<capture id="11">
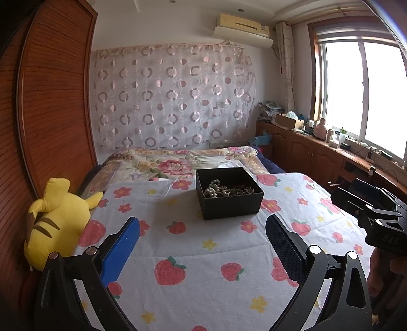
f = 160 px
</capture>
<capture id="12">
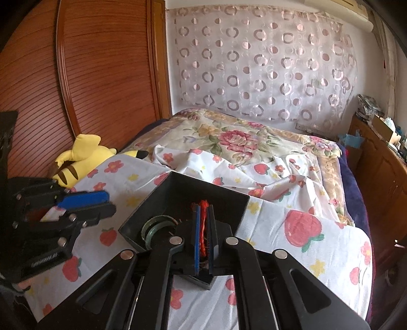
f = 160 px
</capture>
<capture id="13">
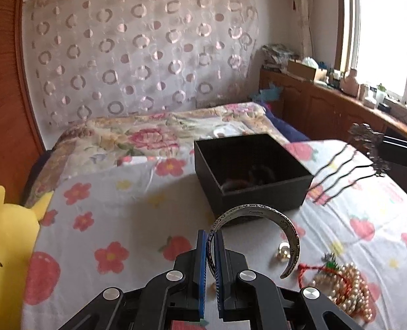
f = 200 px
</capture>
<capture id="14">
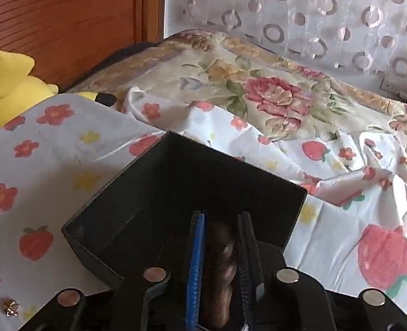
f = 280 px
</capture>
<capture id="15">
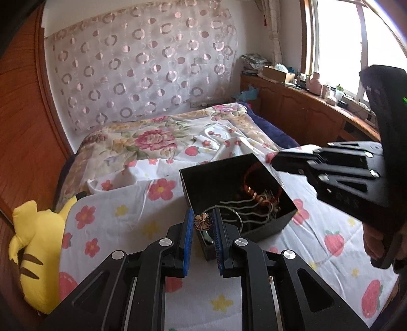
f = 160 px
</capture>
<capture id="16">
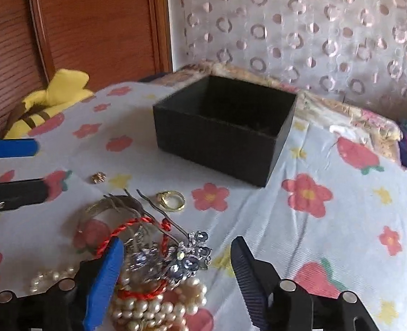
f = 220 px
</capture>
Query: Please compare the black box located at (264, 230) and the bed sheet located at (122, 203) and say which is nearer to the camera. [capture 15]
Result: It's the black box.
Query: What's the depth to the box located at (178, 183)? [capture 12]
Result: 0.24 metres, roughly.
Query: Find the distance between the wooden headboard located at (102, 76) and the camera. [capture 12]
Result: It's 0.63 metres away.
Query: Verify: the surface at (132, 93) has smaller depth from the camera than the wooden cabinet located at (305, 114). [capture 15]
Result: no
